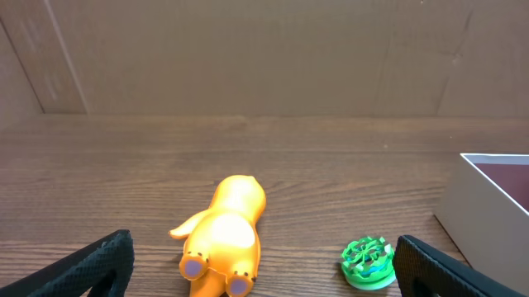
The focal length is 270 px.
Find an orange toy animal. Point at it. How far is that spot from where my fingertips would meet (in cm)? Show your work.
Where the fingertips would meet: at (263, 244), depth: about 9.5 cm
Orange toy animal: at (219, 263), depth: about 20.9 cm
Forward = object depth - fingertip depth = 20.9 - 9.5 = 11.4 cm
Right of the fingertips: about -3.5 cm
Down from the fingertips: about 5.6 cm
Distance = sqrt(forward^2 + right^2 + down^2) = sqrt(11.4^2 + (-3.5)^2 + 5.6^2) = 13.2 cm
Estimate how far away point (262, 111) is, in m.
0.607
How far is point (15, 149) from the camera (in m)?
0.478
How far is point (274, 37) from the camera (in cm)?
52.4
